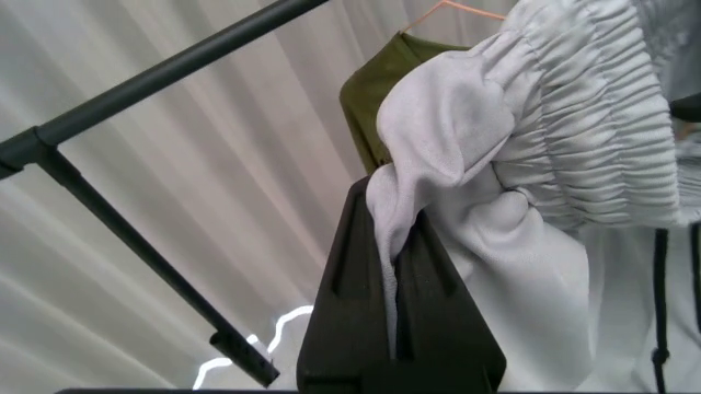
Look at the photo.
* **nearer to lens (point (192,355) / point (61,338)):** point (61,338)
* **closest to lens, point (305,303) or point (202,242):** point (202,242)
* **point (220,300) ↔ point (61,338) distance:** 0.52m
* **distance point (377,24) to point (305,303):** 1.13m
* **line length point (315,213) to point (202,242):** 0.42m
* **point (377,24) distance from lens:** 1.10m
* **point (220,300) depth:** 1.36m
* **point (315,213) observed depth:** 1.36m
